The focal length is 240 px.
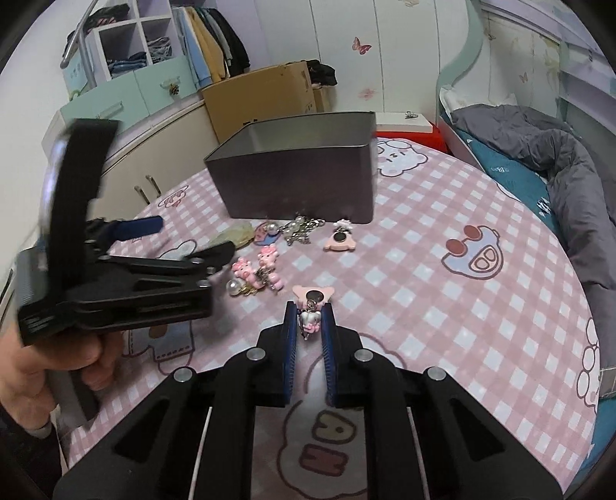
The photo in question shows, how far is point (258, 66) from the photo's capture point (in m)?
1.190

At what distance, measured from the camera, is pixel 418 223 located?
179 mm

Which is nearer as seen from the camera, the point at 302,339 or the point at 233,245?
the point at 302,339

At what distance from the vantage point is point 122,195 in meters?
0.591

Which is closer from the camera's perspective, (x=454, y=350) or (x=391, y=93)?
(x=454, y=350)

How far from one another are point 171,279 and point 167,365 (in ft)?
0.241

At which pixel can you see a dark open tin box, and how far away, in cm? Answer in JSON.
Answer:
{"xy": [300, 181], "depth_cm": 17.7}

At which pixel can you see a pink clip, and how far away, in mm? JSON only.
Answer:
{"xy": [339, 240], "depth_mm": 177}

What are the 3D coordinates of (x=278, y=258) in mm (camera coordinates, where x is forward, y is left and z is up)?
(183, 22, -6)

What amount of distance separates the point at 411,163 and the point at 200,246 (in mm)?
240

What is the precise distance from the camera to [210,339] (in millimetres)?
143

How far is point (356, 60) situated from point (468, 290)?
5.311 feet

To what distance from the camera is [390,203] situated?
0.202 meters

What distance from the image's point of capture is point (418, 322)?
0.125 m

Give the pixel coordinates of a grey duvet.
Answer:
[558,162]

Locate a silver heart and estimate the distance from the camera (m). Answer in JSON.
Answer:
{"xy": [310, 319], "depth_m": 0.122}

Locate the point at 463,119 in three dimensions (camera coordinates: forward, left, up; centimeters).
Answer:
(93.1, -84.3, 71.0)

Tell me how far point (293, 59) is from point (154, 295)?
169.4 cm

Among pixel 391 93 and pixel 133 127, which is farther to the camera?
pixel 391 93

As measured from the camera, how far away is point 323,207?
19.1cm

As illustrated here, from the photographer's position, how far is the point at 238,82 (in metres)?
0.787
